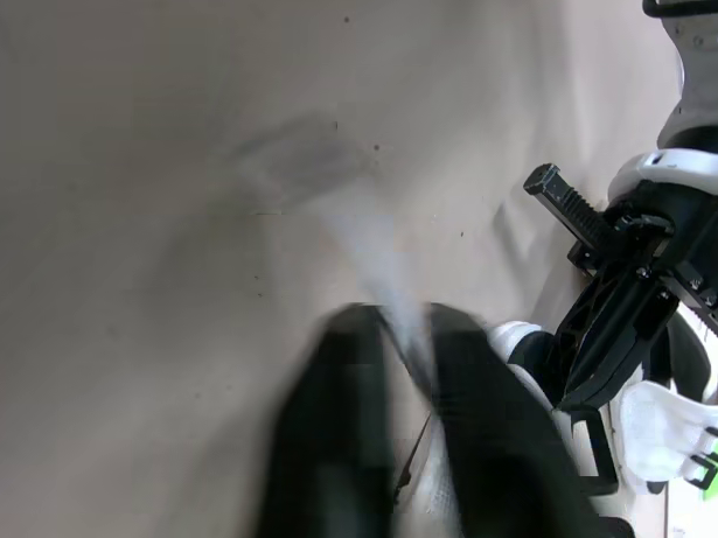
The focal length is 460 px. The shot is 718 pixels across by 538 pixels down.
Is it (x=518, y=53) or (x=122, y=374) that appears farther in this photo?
(x=518, y=53)

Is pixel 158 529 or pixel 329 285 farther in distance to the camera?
pixel 329 285

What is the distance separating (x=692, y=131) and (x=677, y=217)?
5.2cm

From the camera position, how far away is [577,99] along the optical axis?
258 mm

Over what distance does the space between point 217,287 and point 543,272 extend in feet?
0.602

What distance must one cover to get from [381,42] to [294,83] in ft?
0.133

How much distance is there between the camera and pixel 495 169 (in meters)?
0.189

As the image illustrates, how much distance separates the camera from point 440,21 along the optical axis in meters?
0.157

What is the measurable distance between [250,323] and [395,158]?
0.068 m

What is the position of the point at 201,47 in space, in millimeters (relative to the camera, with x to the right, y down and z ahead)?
(-31, -44, 88)

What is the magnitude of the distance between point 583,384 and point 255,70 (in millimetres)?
151

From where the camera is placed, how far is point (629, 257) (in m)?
0.179

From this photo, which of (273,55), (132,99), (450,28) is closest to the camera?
(132,99)

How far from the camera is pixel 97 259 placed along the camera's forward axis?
7.5cm

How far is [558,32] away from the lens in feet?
0.785

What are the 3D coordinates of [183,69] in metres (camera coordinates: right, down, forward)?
(-0.033, -0.038, 0.085)

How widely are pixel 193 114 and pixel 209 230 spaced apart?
0.074 feet

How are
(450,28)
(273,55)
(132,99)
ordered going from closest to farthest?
(132,99) → (273,55) → (450,28)

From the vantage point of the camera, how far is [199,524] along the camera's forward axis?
3.41 inches

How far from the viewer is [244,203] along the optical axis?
0.096m

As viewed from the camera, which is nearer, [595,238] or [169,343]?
[169,343]

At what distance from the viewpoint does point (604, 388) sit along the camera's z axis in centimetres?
16.7

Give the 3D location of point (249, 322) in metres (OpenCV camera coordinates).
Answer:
(-0.024, 0.012, 0.097)
